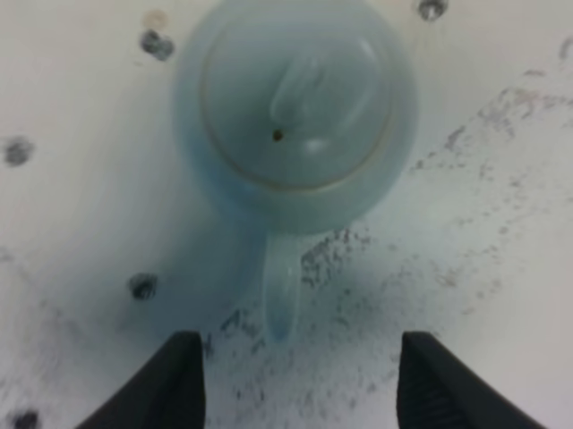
Input: How far is the teapot at column 295, row 117 from me, looking through this camera?
Output: 20.6 cm
Input: How far is the point at column 518, row 227 from me, looking through this camera?
Output: 21.1 cm
Input: How far is the point at column 314, row 141 from me, looking through this camera?
Output: 20.7 cm
Input: How far is the point at column 204, row 17 from me, looking through this camera?
Output: 20.5 cm
Input: How far is the point at column 428, row 232 from me, looking through this camera?
Output: 21.0 cm
Input: How far is the point at column 423, row 267 from me, looking through this camera?
Output: 21.1 cm
